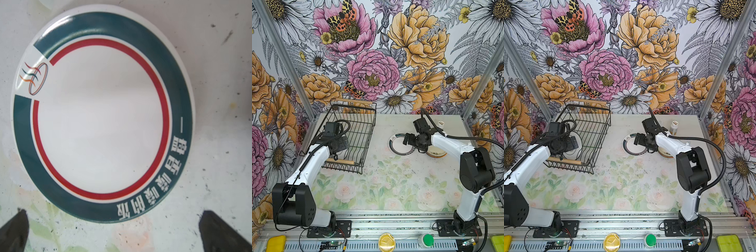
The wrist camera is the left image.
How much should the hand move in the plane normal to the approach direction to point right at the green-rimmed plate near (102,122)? Adjust 1.0 cm left and 1.3 cm up.
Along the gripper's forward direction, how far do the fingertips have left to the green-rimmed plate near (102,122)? The green-rimmed plate near (102,122): 8.3 cm.
